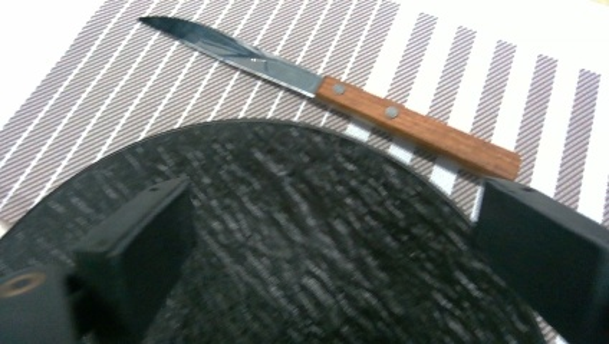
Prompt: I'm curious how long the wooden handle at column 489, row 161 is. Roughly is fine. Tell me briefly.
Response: 10 cm or so.

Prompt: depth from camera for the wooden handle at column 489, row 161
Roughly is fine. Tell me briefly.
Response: 14 cm.

